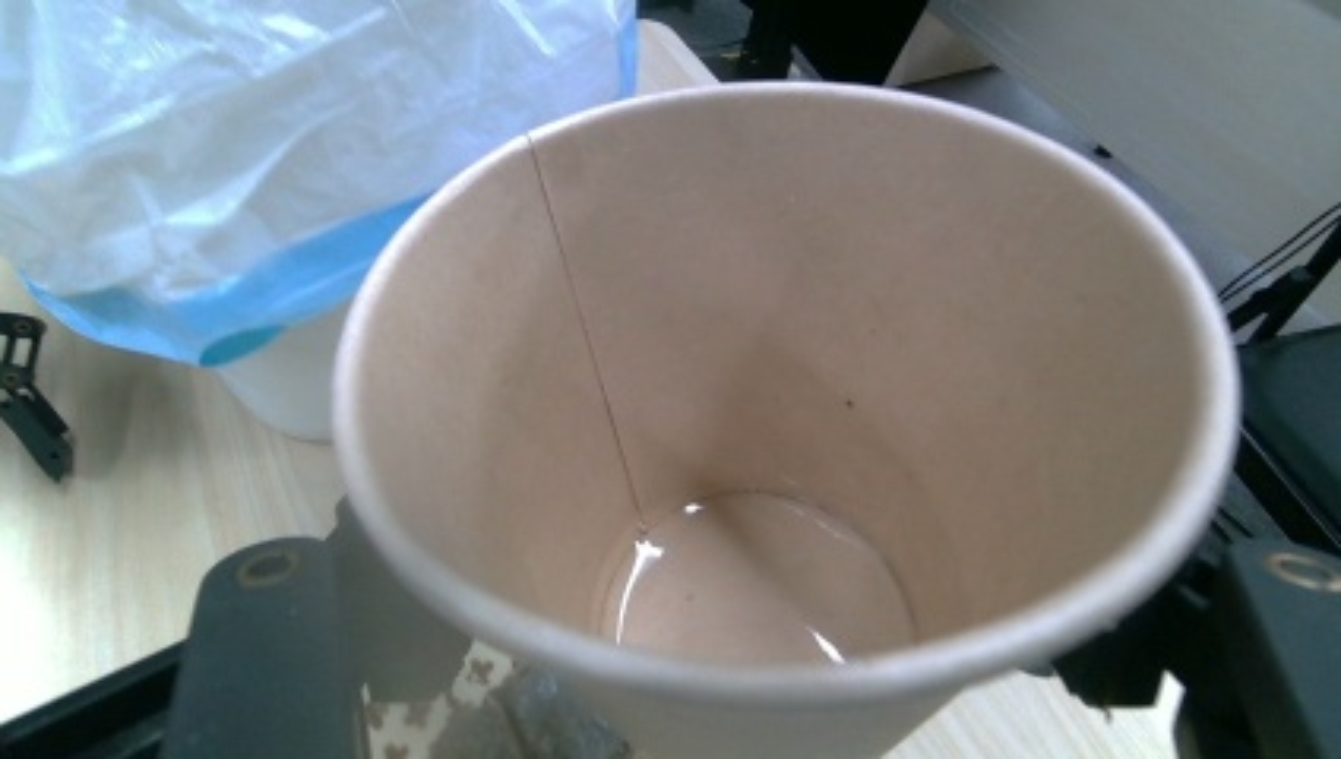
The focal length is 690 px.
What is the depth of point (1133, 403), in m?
0.07
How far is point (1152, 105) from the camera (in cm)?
129.8
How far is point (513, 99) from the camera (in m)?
0.19
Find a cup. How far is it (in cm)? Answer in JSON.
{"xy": [789, 381], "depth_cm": 15.1}
